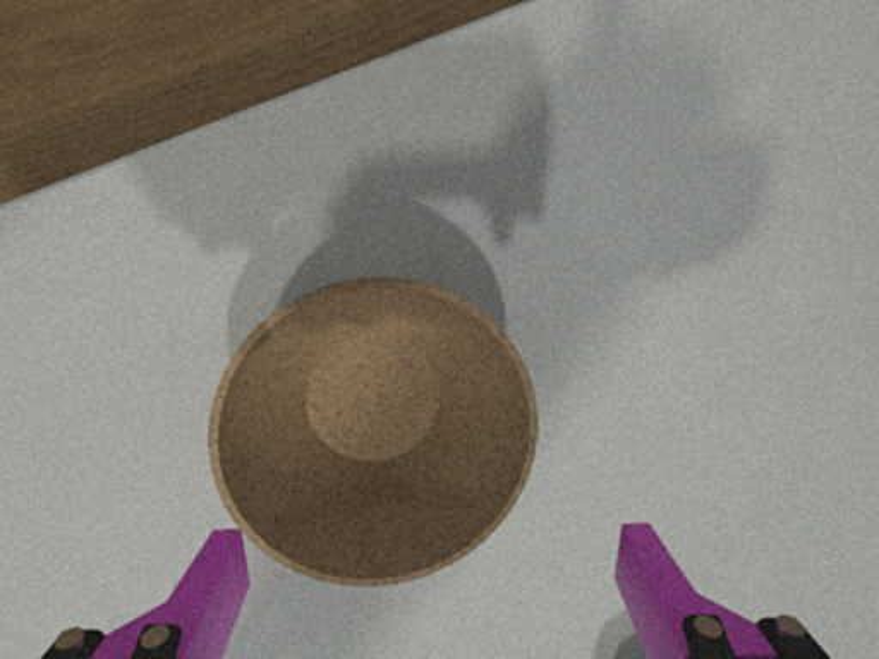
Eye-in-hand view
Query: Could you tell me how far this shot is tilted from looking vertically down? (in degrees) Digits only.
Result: 15
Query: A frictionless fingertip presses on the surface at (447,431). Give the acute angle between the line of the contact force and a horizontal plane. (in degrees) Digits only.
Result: 36
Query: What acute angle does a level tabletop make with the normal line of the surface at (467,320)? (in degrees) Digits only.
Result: 22
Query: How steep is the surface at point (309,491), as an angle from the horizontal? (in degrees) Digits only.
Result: 58
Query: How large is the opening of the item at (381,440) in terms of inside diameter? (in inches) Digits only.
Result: 4.5
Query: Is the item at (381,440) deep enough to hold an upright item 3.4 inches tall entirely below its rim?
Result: No.
